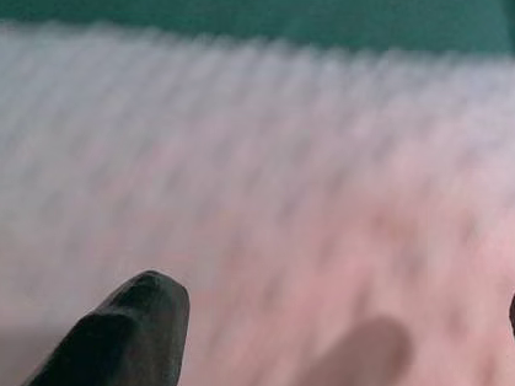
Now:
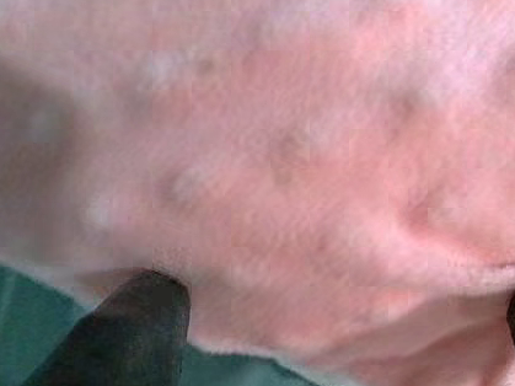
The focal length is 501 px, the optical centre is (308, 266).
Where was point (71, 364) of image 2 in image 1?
on the gripper
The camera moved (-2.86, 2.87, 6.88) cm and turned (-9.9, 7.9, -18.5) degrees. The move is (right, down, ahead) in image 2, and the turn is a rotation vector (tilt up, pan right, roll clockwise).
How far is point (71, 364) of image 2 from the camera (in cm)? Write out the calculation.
Match in image 1: it moves with the camera, so can't triangulate
Estimated depth ≈ 6.7 cm
